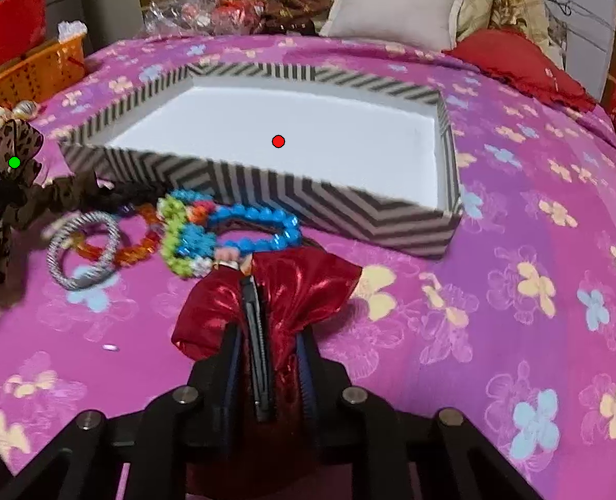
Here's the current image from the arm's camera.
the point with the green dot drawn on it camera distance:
0.149 m
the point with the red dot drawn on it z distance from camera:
0.267 m
